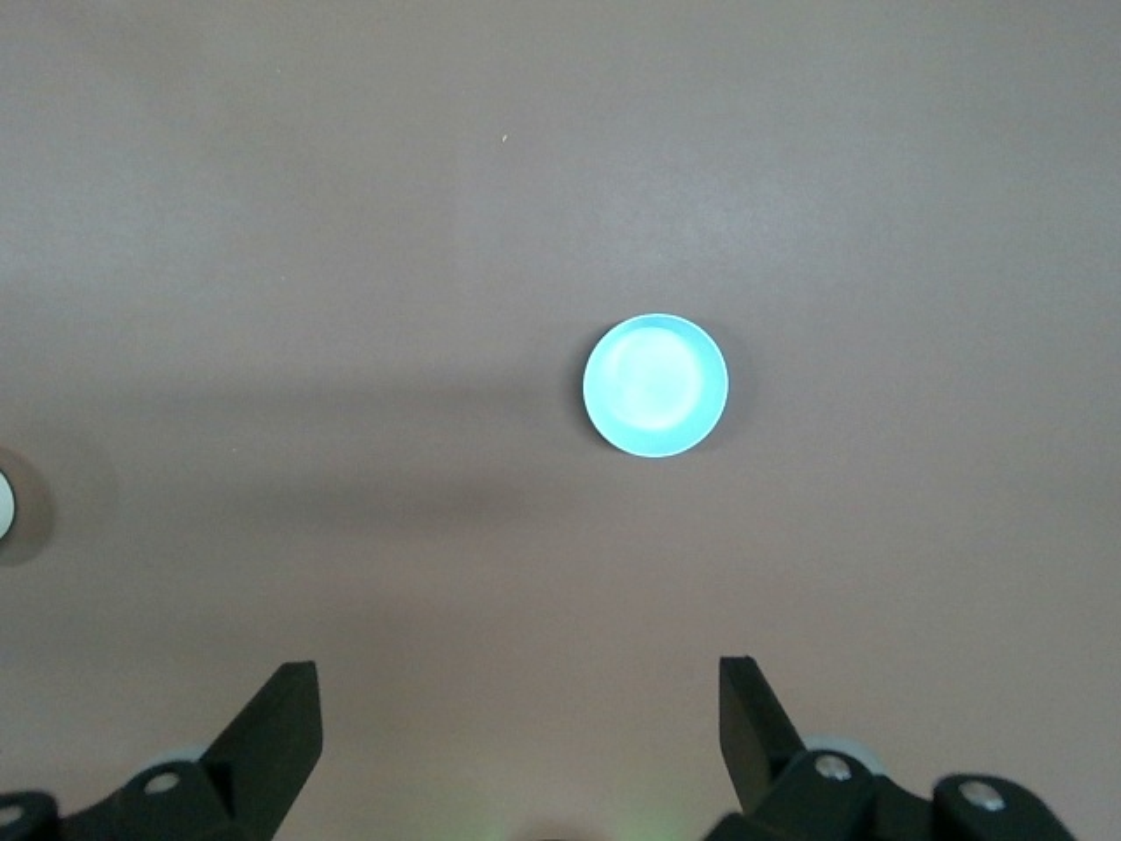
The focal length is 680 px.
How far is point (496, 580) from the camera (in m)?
0.65
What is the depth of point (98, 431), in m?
0.63
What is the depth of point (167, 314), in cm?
60.9
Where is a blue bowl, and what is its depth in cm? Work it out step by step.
Location: (654, 386)
Edge pixels: (582, 386), (729, 386)
Size in pixels = 729 - 582 = 147 px
True size: about 12.6 cm
Depth = focal length * true size / size in pixels = 680 * 12.6 / 147 = 58.3 cm
